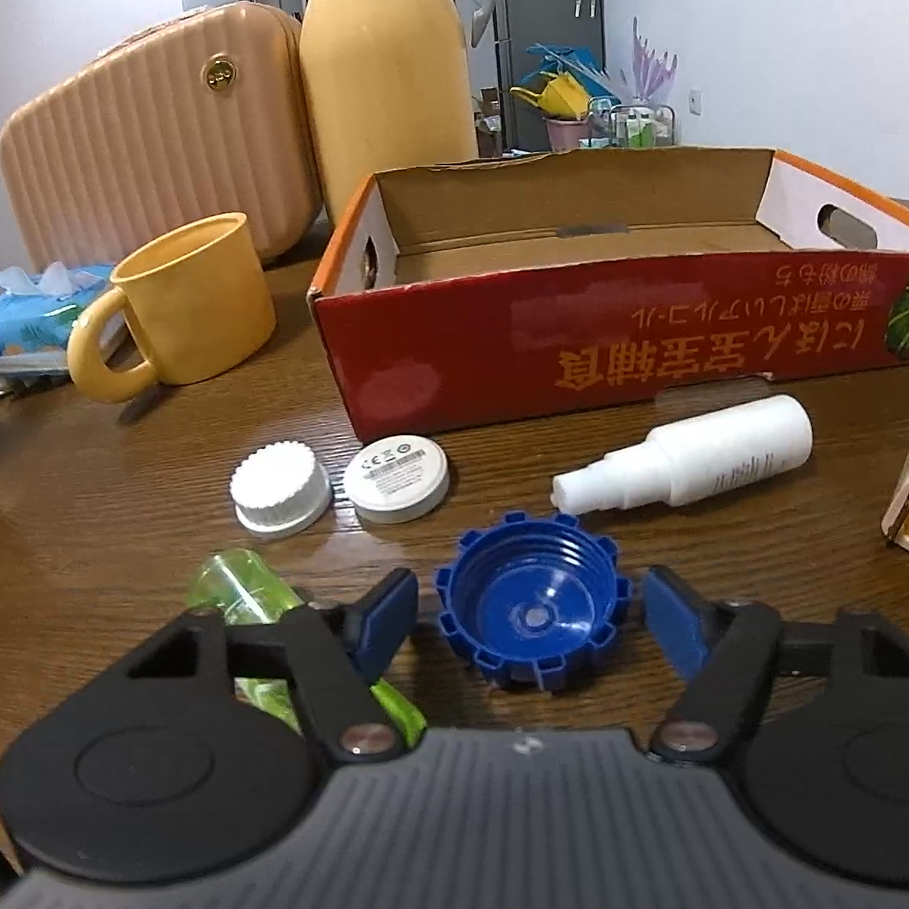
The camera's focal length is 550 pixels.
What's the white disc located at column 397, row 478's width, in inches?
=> 1.6 in.
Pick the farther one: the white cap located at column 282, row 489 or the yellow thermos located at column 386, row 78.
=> The yellow thermos.
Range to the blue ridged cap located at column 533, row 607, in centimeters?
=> 15.4 cm.
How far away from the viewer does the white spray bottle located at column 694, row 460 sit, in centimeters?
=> 18.0 cm.
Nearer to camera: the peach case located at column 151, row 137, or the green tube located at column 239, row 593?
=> The green tube.
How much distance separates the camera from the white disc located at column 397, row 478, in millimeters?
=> 202 mm.
